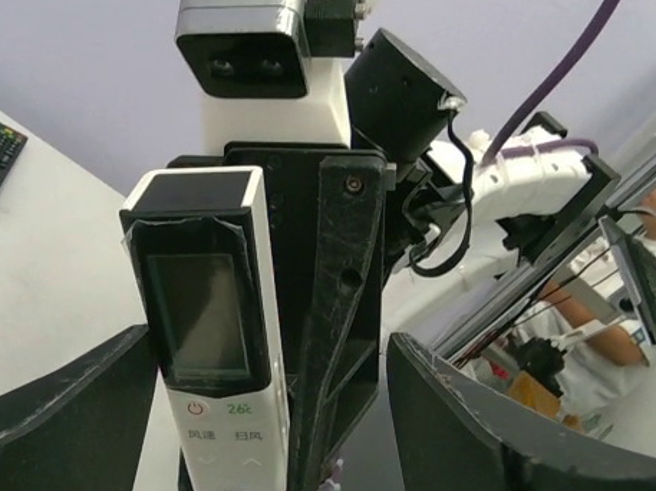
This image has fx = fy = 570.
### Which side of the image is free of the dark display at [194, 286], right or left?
right

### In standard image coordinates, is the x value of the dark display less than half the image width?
yes

